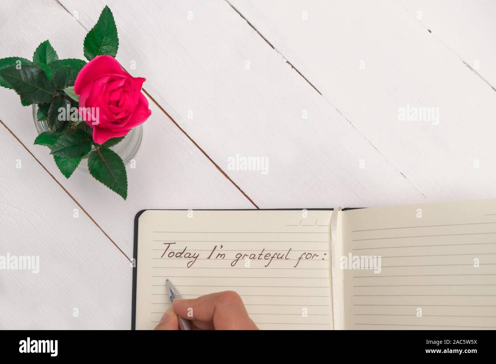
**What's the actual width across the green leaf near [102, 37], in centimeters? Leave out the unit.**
2.0

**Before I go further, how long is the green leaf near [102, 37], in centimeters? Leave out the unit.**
3.4

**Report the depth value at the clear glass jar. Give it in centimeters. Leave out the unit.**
36.9

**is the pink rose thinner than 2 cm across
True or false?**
false

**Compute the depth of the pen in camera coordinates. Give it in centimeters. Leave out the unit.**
36.5

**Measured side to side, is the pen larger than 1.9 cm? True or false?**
false

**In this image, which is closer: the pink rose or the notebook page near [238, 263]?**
pink rose

